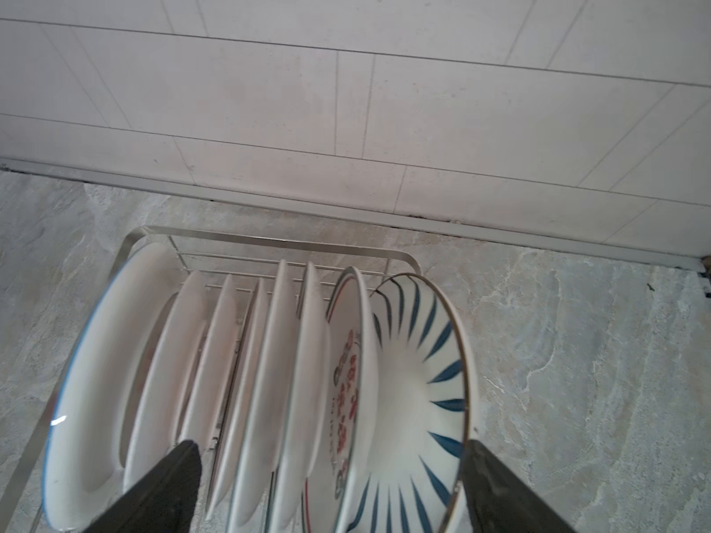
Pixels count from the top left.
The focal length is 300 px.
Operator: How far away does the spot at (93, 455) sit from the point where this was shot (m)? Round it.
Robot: 0.15 meters
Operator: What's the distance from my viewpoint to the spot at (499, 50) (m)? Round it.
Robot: 0.30 meters
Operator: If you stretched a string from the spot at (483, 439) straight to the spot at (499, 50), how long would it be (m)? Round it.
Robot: 0.36 meters
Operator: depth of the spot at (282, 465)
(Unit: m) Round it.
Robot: 0.15 meters
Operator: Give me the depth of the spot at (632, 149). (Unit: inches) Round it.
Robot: 15 inches
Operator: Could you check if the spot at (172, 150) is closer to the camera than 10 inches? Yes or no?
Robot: No
